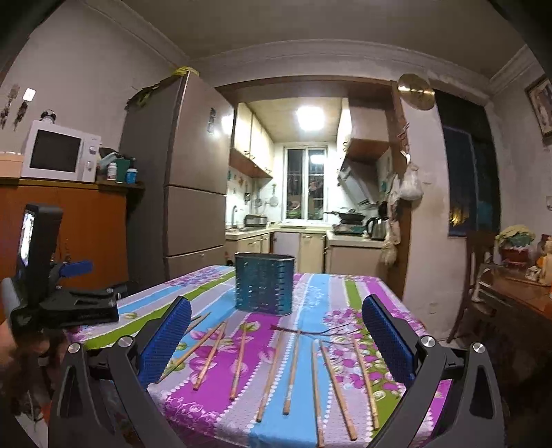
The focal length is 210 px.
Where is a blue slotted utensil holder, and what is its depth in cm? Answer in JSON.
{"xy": [263, 276], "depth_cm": 48.4}
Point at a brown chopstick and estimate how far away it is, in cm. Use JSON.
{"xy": [338, 389], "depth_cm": 22.3}
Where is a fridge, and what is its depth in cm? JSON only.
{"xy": [175, 135], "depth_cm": 89.4}
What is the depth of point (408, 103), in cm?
119.0
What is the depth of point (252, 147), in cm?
250.1
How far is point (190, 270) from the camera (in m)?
1.094
